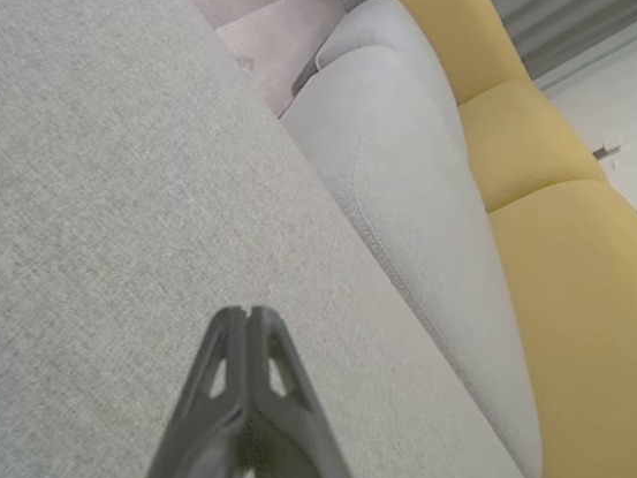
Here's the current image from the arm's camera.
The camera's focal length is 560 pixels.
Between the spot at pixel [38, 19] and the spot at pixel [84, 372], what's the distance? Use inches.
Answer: 5.6 inches
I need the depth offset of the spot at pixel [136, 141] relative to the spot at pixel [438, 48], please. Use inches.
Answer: -97.8 inches
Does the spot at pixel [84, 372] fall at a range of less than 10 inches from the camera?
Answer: yes
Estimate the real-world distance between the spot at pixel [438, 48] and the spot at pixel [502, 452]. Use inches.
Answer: 96.9 inches
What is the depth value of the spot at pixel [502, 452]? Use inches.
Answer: 20.4 inches
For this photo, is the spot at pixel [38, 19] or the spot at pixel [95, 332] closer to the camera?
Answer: the spot at pixel [95, 332]
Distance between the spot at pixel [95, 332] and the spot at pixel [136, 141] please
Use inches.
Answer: 3.7 inches
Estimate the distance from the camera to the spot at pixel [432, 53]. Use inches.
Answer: 90.8 inches
